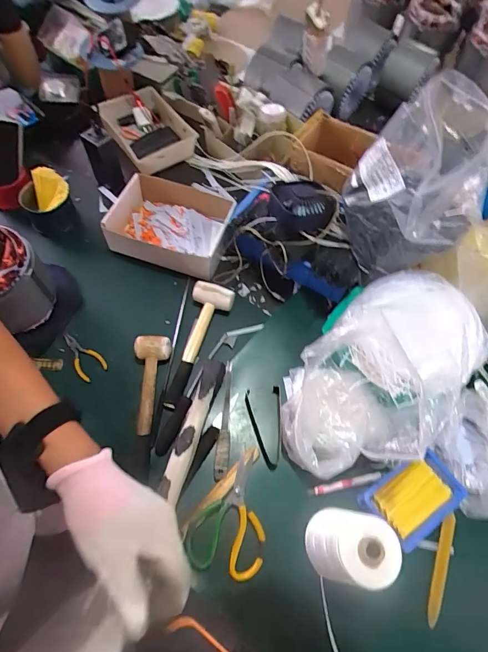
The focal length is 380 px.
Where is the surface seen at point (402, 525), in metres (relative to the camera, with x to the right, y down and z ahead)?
(0.253, 0.317, 0.609)

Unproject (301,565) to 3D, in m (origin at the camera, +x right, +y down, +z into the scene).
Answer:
(0.092, 0.384, 0.614)

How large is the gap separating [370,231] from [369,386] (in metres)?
0.280

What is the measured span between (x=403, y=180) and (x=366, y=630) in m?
0.723

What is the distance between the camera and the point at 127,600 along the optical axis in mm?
302

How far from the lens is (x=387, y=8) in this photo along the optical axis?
3.506 ft

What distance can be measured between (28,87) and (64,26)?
213 mm

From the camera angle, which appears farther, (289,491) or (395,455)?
(289,491)

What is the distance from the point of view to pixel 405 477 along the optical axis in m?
0.635

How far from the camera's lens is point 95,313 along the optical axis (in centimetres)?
80.6

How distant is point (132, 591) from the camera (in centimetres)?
30.5

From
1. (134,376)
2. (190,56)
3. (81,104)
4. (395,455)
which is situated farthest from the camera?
(190,56)

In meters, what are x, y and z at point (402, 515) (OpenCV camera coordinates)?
(0.254, 0.303, 0.615)

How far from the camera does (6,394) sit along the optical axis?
33.4cm

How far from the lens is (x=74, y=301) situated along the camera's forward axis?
789mm

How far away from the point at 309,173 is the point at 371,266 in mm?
283

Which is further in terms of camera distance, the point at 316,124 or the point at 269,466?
the point at 316,124

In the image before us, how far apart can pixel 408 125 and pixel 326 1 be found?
0.797 metres

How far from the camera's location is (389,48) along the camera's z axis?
104.7 centimetres

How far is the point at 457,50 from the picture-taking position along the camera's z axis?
1219 millimetres

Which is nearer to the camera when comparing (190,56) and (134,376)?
(134,376)

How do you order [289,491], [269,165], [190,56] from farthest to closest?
[190,56]
[269,165]
[289,491]

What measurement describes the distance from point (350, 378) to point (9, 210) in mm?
841
